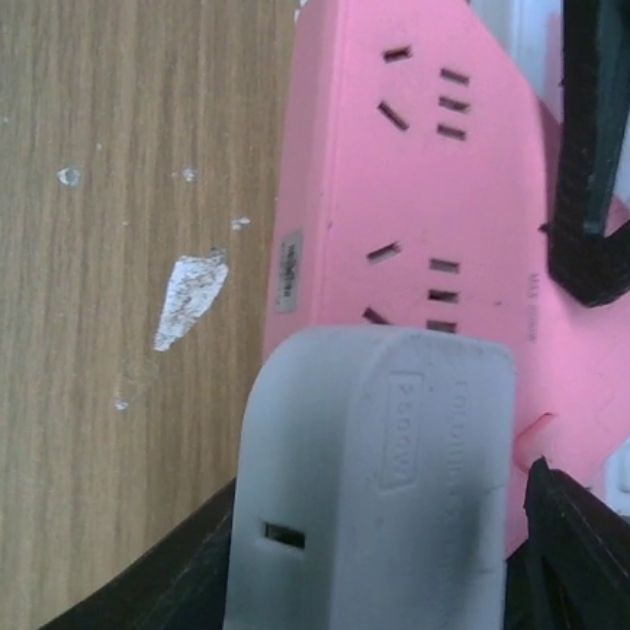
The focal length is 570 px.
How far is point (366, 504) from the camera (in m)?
0.073
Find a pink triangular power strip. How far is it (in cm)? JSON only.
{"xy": [421, 151], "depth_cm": 11.7}
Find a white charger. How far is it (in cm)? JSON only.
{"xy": [366, 543], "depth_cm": 7.2}
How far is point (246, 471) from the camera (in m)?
0.077
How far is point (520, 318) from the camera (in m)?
0.126
